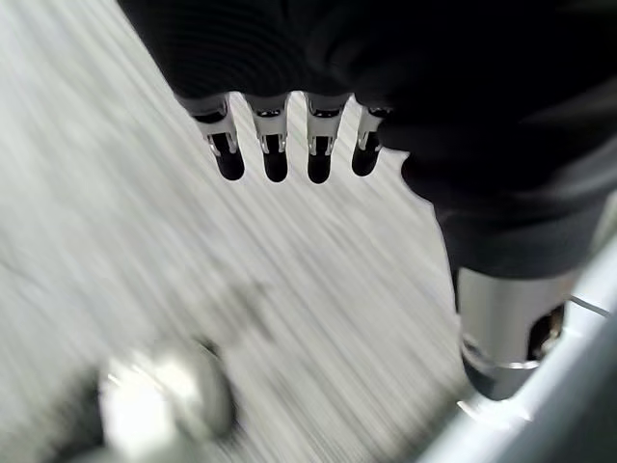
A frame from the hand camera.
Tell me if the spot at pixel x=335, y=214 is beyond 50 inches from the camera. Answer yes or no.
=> no
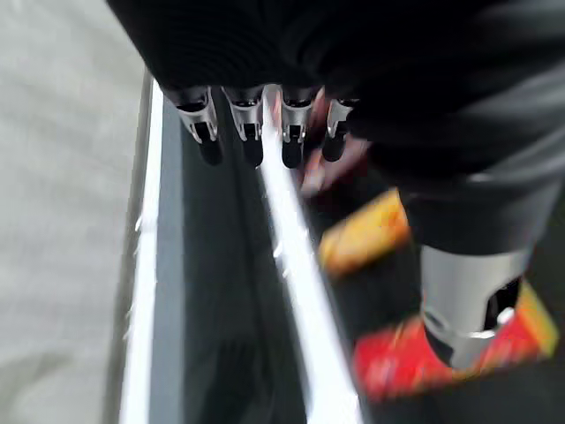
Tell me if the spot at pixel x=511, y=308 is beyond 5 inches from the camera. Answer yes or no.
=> no
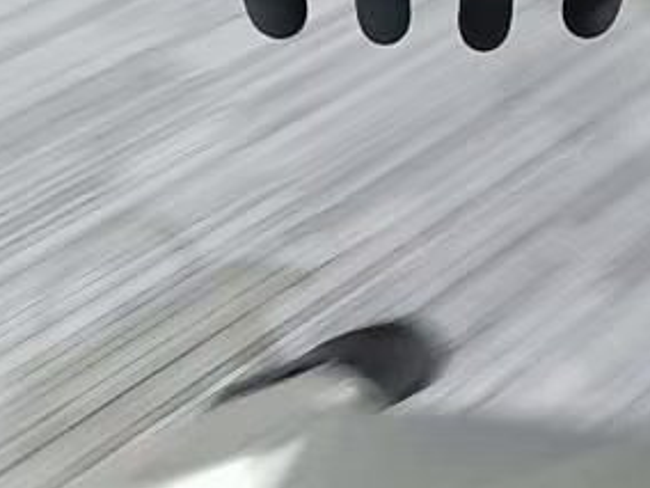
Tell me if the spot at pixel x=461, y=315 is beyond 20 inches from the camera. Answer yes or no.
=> yes
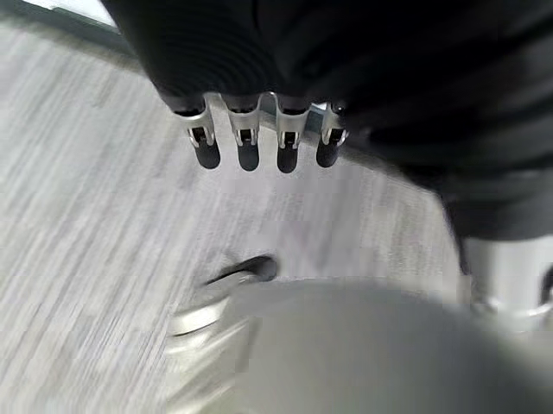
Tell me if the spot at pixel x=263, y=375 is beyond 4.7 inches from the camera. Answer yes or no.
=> yes
